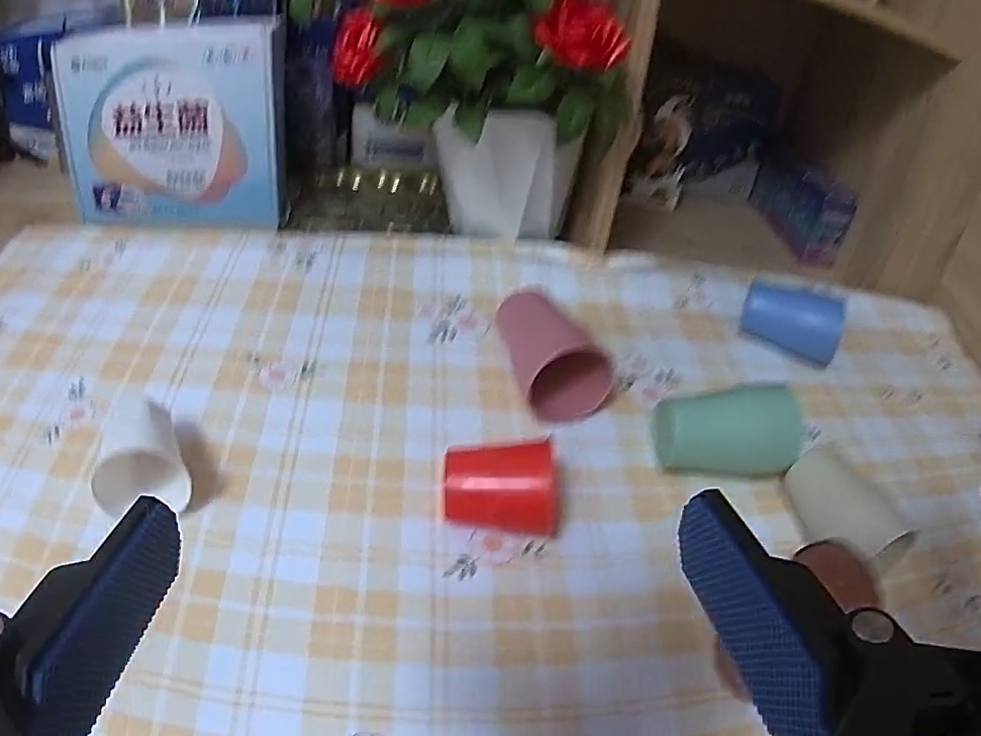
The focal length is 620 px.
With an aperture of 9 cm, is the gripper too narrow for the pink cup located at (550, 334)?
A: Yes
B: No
B
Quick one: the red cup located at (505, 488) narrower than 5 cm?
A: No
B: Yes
A
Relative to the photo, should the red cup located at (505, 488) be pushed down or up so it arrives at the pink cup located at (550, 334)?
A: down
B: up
B
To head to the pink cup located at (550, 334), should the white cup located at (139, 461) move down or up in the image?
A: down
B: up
B
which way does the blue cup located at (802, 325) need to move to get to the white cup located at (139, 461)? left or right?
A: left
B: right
A
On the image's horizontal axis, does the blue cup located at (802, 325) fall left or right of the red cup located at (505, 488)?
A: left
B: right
B
